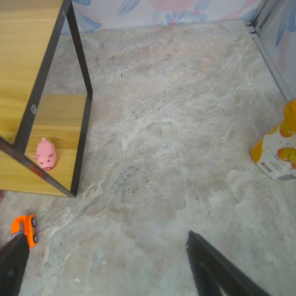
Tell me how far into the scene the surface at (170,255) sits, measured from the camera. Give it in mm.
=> Approximately 243 millimeters
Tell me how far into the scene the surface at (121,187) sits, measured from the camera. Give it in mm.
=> Approximately 272 millimeters
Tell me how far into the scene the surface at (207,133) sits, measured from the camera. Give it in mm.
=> Approximately 335 millimeters
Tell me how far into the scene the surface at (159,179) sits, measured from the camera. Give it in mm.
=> Approximately 286 millimeters
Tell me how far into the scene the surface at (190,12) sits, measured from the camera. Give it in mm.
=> Approximately 481 millimeters
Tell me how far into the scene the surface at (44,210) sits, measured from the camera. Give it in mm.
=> Approximately 238 millimeters
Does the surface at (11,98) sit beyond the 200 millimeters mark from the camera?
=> No
